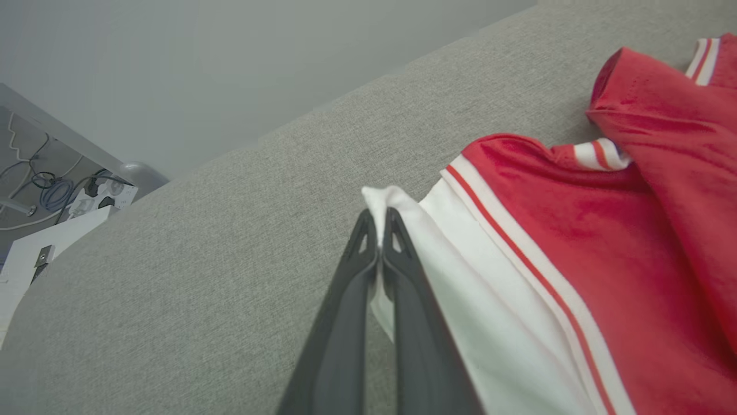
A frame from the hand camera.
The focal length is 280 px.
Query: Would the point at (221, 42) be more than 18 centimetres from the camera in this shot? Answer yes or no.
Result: yes
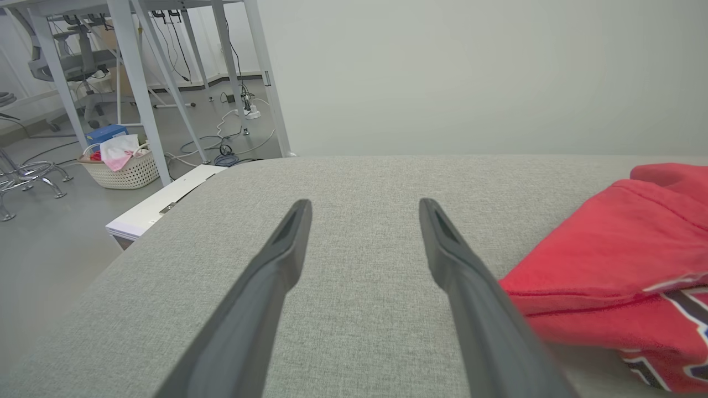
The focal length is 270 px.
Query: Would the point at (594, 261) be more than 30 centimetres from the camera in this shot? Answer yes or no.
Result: no
